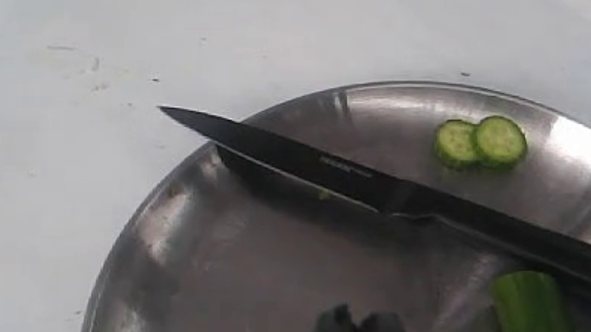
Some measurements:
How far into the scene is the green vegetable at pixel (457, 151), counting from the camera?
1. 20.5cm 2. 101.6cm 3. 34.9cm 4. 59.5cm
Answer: 3. 34.9cm
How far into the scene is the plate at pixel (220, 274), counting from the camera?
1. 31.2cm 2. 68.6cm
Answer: 1. 31.2cm
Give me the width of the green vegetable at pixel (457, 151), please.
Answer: 1.8cm.
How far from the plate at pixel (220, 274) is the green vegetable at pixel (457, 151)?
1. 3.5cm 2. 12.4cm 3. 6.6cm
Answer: 2. 12.4cm
